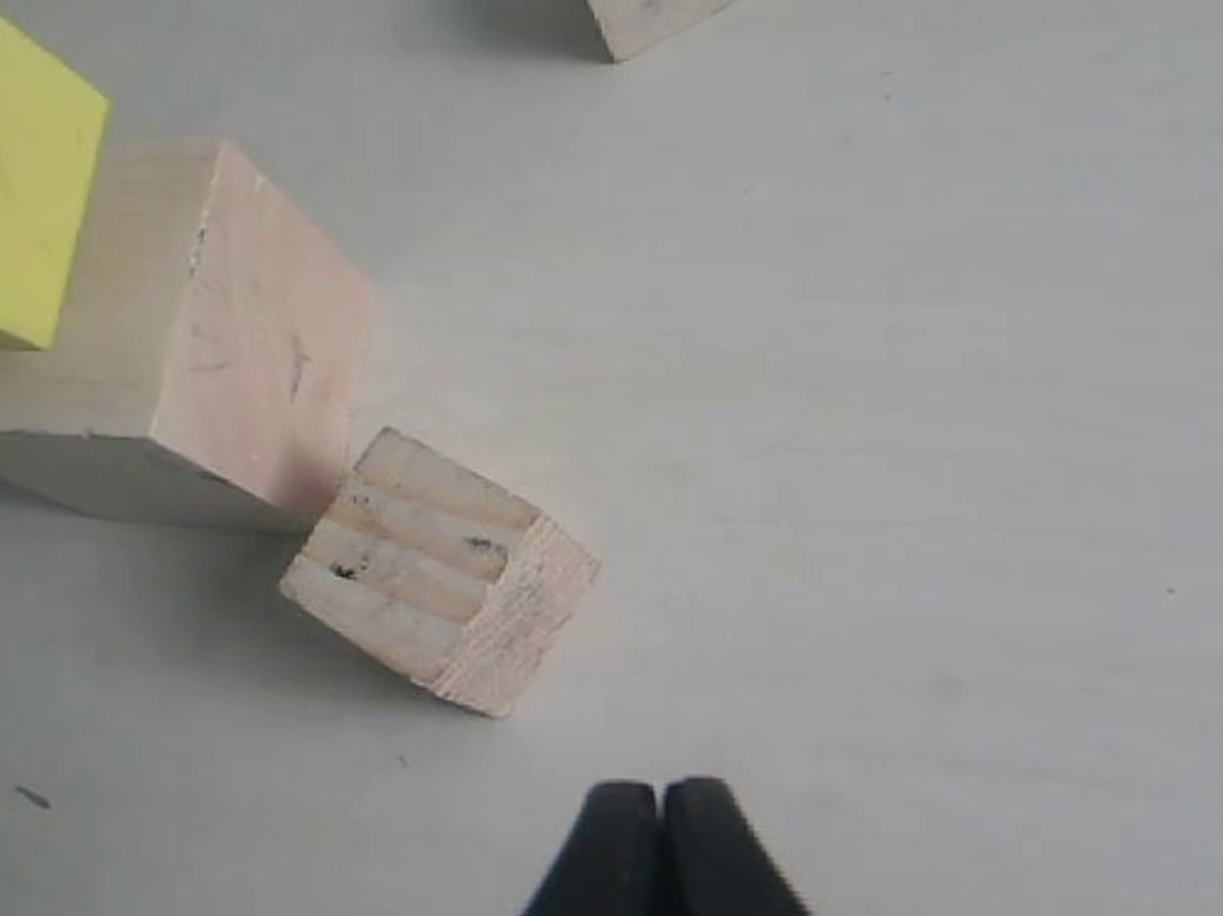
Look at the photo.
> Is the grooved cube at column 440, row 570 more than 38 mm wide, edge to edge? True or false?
true
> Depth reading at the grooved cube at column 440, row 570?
approx. 285 mm
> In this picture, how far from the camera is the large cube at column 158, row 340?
approx. 286 mm
